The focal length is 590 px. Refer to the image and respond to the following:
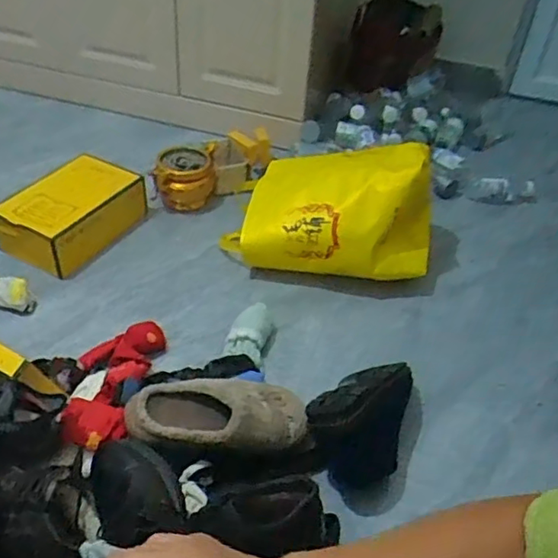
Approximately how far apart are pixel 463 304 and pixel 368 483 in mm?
490

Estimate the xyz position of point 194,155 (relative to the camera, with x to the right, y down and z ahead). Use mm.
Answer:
(-197, -288, 1389)

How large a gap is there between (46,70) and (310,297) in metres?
1.23

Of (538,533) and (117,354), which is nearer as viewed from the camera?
(538,533)

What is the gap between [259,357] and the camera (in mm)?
1046

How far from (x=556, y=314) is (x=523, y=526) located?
35.66 inches

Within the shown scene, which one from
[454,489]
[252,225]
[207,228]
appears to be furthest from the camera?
[207,228]

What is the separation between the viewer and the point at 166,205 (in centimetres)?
137.5

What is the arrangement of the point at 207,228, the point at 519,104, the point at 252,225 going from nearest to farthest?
the point at 252,225 < the point at 207,228 < the point at 519,104

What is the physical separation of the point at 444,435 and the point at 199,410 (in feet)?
1.35

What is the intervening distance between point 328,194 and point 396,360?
1.127ft

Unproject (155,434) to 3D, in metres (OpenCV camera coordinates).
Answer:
(-0.170, 0.212, 0.814)

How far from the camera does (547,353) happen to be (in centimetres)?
114.2

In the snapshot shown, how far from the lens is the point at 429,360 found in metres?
1.10

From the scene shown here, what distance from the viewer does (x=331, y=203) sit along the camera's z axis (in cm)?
115.9

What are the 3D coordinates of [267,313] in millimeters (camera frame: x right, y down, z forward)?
(-21, 66, 1126)

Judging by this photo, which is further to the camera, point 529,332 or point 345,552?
point 529,332

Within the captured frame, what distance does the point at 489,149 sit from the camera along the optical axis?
66.02 inches

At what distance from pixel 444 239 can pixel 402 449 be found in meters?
0.62

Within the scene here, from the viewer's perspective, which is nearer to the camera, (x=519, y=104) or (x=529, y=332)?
(x=529, y=332)

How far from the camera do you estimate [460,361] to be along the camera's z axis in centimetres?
110.6

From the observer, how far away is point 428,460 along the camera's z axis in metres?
0.94

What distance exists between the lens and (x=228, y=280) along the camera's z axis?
123.5 centimetres
